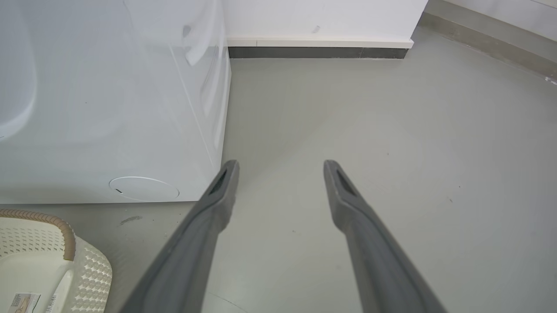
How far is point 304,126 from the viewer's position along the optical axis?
2.011 ft

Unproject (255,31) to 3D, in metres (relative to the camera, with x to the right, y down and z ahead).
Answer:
(-0.075, -0.425, 0.739)

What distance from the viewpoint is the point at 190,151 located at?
30.1 centimetres

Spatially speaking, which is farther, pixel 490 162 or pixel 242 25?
pixel 242 25

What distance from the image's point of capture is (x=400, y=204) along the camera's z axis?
1.570ft

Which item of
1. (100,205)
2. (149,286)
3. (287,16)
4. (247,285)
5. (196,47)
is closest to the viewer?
(149,286)

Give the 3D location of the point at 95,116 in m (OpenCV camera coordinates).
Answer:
(-0.203, -0.042, 0.234)

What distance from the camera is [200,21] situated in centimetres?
36.7

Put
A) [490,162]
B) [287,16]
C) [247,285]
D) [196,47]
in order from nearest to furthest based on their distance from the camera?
[196,47] → [247,285] → [490,162] → [287,16]

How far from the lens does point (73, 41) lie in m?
0.167

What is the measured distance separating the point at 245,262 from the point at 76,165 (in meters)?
0.316

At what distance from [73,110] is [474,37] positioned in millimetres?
1403

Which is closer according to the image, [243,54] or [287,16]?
[287,16]

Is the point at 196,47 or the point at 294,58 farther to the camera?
the point at 294,58

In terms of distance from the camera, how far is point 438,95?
28.22 inches

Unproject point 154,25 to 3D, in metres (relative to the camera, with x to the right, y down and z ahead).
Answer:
(-0.113, -0.118, 0.193)

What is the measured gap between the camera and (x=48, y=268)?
0.367m

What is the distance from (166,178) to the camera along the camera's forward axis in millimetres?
355

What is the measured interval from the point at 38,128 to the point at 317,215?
45.9cm

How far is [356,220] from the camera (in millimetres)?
77

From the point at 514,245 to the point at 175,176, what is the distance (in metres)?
0.700

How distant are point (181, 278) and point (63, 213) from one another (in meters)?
0.567

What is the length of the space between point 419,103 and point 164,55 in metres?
0.748
